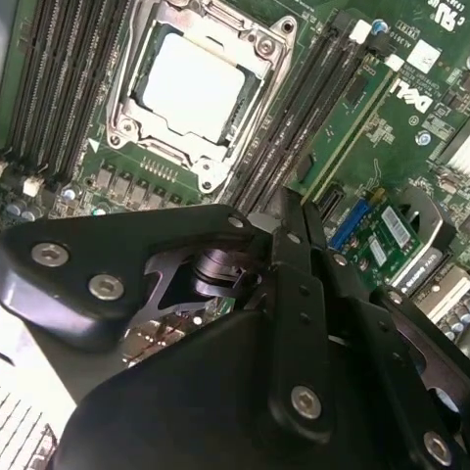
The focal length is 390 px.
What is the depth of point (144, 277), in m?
0.082
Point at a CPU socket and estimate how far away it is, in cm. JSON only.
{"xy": [203, 72], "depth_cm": 19.1}
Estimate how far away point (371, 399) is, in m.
0.079
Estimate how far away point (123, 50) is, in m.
0.190
